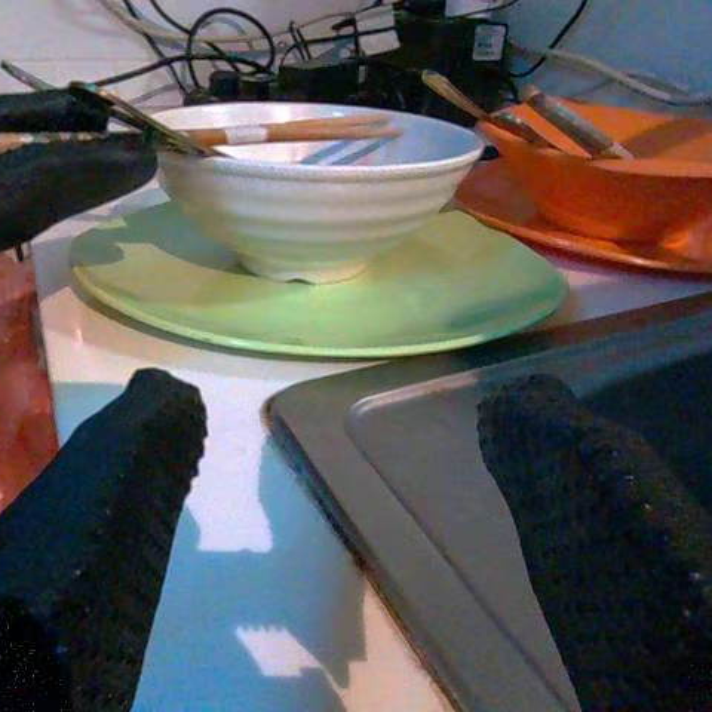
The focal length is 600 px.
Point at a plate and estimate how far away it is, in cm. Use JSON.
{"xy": [462, 285], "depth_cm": 27.5}
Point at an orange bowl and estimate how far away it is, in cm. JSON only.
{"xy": [705, 184], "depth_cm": 29.0}
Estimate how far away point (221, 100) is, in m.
0.628
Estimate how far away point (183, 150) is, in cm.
21.7
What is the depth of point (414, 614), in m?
0.134
